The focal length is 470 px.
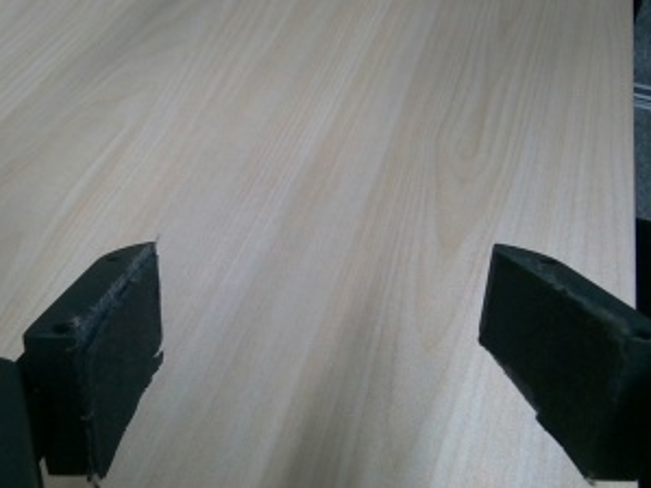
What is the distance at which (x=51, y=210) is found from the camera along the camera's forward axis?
19.3cm

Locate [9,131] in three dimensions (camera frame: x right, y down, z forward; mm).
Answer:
(-155, -55, 217)

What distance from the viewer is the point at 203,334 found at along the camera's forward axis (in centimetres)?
16.7

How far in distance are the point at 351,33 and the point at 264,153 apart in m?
0.102

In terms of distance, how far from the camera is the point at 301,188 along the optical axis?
206 mm

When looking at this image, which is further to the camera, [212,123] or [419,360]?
[212,123]

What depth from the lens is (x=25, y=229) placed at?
187 mm

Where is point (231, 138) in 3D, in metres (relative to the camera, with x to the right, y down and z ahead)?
(-0.044, -0.050, 0.220)

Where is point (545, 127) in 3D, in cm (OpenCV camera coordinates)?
(10.3, -5.5, 23.3)

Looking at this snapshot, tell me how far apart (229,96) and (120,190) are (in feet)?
0.245

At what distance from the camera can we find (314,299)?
177 millimetres

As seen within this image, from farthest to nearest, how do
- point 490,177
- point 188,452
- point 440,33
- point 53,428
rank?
point 440,33 > point 490,177 > point 188,452 > point 53,428

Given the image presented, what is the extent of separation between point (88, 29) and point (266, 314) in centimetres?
21.1

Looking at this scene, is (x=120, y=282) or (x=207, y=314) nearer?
(x=120, y=282)

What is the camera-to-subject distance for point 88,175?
0.204 metres

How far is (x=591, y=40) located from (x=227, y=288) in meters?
0.241

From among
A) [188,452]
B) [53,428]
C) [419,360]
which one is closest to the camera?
[53,428]

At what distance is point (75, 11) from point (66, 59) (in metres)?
0.047

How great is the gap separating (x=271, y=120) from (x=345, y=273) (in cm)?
9.0

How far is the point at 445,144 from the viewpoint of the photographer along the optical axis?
22.4 centimetres

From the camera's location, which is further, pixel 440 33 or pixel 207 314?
pixel 440 33

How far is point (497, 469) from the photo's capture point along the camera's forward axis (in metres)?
0.150

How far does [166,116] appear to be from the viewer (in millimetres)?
227
